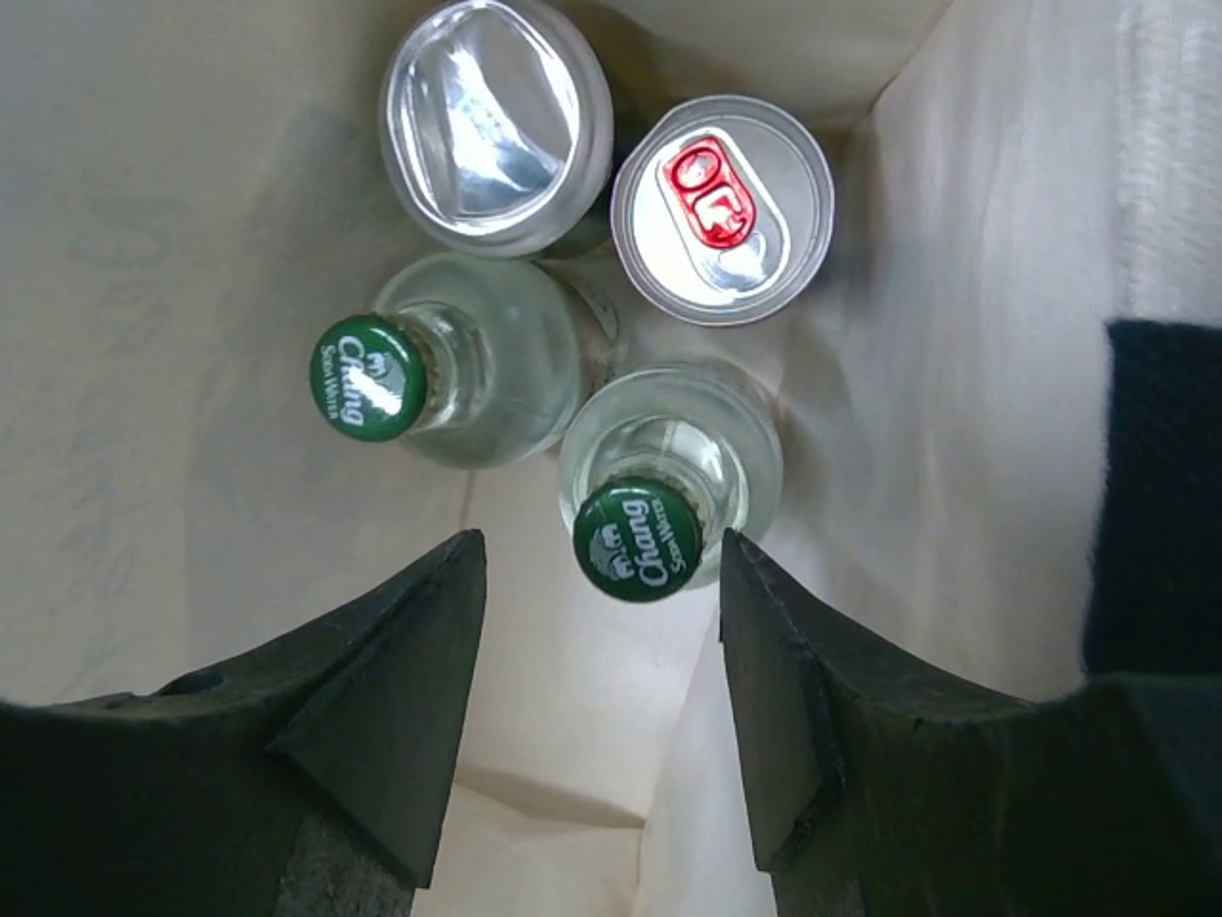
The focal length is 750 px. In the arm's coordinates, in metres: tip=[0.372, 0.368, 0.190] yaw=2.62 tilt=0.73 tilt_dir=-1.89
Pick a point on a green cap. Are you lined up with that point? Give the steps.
Green cap: at (638, 543)
Where the gripper would land, going straight down: (604, 540)
Offset right in the image ≈ 0.007 m
Offset up in the image ≈ 0.000 m
Image right, in the arm's axes = (cos(yaw), sin(yaw)) = (cos(2.62), sin(2.62)) = (-0.867, 0.498)
Image up, in the arm's axes = (-sin(yaw), cos(yaw)) = (-0.498, -0.867)
Move = offset right × image right + offset up × image up = 0.007 × (-0.867, 0.498) + 0.000 × (-0.498, -0.867) = (-0.006, 0.003) m
Target = tip + move = (0.372, 0.368) + (-0.006, 0.003) = (0.366, 0.371) m
Length of the move = √((-0.006)² + 0.003²) = 0.007 m
Lined up (within 0.02 m)? 0.007 < 0.02, so yes
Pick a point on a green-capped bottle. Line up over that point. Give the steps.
Green-capped bottle: at (478, 358)
Where the gripper would land, going straight down: (604, 540)
Offset right in the image ≈ -0.037 m
Offset up in the image ≈ 0.036 m
Image right, in the arm's axes = (cos(yaw), sin(yaw)) = (cos(2.62), sin(2.62)) = (-0.867, 0.498)
Image up, in the arm's axes = (-sin(yaw), cos(yaw)) = (-0.498, -0.867)
Move = offset right × image right + offset up × image up = -0.037 × (-0.867, 0.498) + 0.036 × (-0.498, -0.867) = (0.014, -0.050) m
Target = tip + move = (0.372, 0.368) + (0.014, -0.050) = (0.386, 0.318) m
Length of the move = √(0.014² + (-0.050)²) = 0.052 m
Lined up already (within 0.02 m)? 0.052 ≥ 0.02, so no
